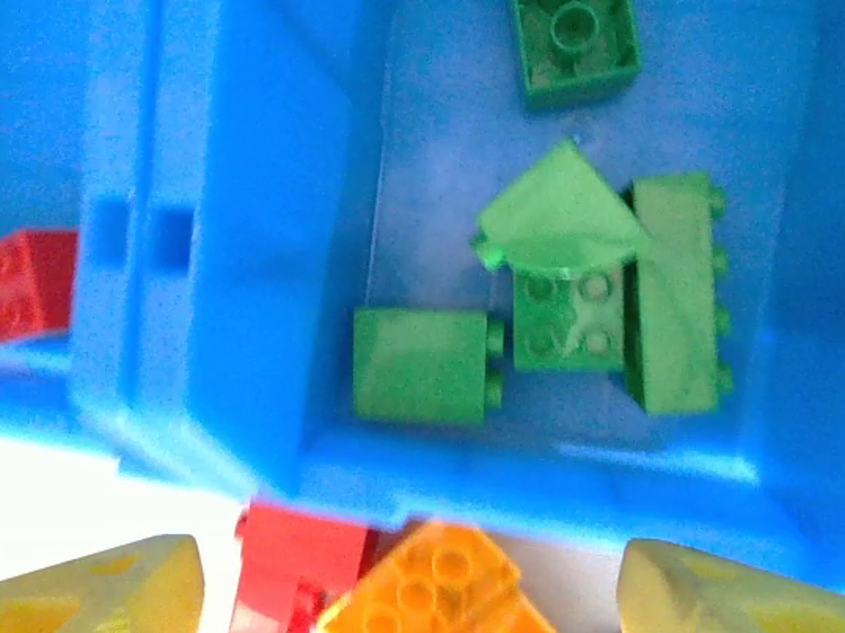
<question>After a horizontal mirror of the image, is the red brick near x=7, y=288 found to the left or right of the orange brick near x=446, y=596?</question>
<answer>right</answer>
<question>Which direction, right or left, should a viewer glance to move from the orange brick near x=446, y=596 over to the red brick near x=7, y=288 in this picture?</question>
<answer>left</answer>
